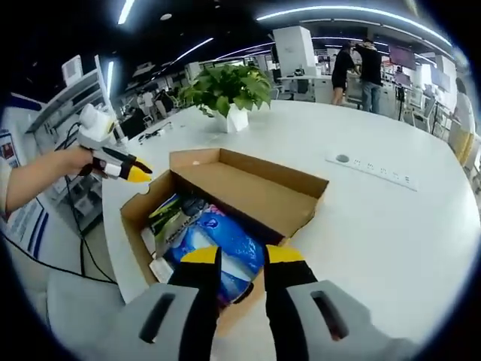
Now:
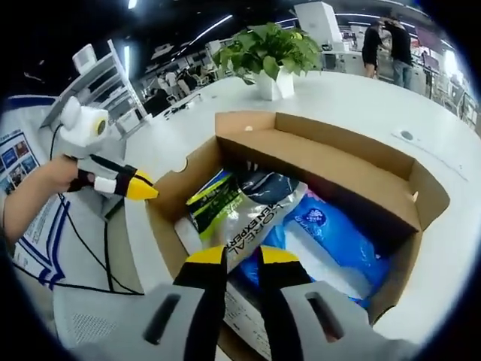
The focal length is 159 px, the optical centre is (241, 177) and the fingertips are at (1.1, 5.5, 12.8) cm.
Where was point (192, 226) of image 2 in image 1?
[152, 233]
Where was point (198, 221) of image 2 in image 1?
[155, 230]
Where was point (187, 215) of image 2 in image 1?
[149, 225]
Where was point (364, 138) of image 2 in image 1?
[284, 168]
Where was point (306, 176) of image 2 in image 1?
[216, 201]
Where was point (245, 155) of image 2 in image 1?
[188, 185]
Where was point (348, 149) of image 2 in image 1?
[270, 177]
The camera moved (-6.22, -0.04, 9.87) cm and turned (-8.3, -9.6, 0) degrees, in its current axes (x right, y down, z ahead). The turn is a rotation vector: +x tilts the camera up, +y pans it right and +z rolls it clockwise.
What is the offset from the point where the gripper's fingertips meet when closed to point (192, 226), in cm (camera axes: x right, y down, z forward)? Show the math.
In image 1: (152, 233)
Lens distortion: too large to triangulate
Depth ≈ 21.6 cm
Right of the camera ≈ -7.0 cm
Down from the camera ≈ 7.2 cm
From the fingertips = (right, down, depth) - fingertips = (-7.0, 7.2, 21.6) - (1.1, 5.5, 12.8) = (-8.1, 1.7, 8.8) cm
If I closed now, would that point be between the fingertips? no
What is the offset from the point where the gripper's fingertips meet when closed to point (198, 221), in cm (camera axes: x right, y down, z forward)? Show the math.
In image 1: (155, 230)
Lens distortion: too large to triangulate
Depth ≈ 21.6 cm
Right of the camera ≈ -6.2 cm
Down from the camera ≈ 6.3 cm
From the fingertips = (right, down, depth) - fingertips = (-6.2, 6.3, 21.6) - (1.1, 5.5, 12.8) = (-7.3, 0.8, 8.8) cm
If I closed now, would that point be between the fingertips? no
